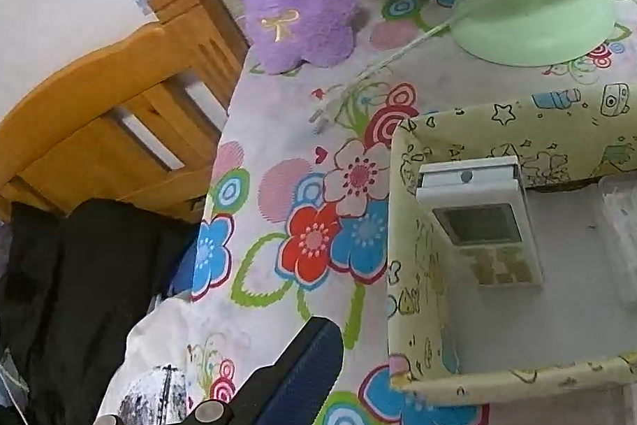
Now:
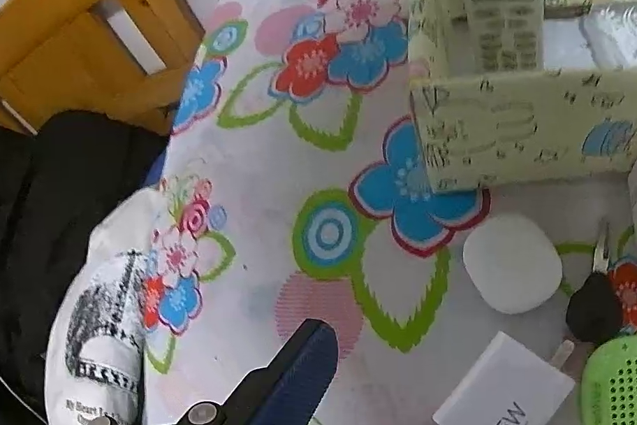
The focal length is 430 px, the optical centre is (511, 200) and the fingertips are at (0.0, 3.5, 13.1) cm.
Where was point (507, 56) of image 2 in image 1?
[502, 276]
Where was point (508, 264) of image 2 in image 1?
out of view
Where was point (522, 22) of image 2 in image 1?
[511, 257]
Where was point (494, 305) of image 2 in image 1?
out of view
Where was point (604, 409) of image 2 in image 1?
out of view
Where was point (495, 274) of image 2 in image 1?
out of view
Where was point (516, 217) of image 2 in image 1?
out of view
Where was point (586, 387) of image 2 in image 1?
out of view
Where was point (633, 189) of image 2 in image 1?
[626, 405]
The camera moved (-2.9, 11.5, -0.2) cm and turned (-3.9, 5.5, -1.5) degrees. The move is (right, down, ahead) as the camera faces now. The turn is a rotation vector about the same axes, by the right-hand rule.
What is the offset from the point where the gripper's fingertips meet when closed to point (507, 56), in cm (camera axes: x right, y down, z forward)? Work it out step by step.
Same point in image 1: (502, 276)
Lens distortion: small
Corrected for the turn = (502, 276) rotated by (3.9, -5.5, 1.5) degrees = (459, 246)
Shift in y = 246 - 56 = 190 px
Pixels from centre = 246 - 200 = 46 px
Depth = (focal length * move down - pixels from centre * move ahead) / shift = (430 * 11.5 - 46 * (-0.2)) / 190 = (4945 - (-9.2)) / 190 = 4954.2 / 190 = 26.1 cm
Right of the camera ≈ -0.3 cm
Down from the camera ≈ -9.1 cm
From the fingertips = (right, down, depth) - fingertips = (-0.3, -9.1, 26.1) - (0.0, 3.5, 13.1) = (-0.3, -12.6, 13.0) cm
Between the fingers? no
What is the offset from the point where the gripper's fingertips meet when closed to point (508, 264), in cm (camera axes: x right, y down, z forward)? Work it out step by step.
Same point in image 1: out of view, so can't triangulate
Depth by eye ≈ 22.6 cm
Right of the camera = (x - centre x) * depth / focal length = (508 - 511) * 22.6 / 430 = -0.2 cm
Down from the camera = (y - centre y) * depth / focal length = (264 - 200) * 22.6 / 430 = 3.4 cm
From the fingertips = (right, down, depth) - fingertips = (-0.2, 3.4, 22.6) - (0.0, 3.5, 13.1) = (-0.2, -0.1, 9.5) cm
Between the fingers? no
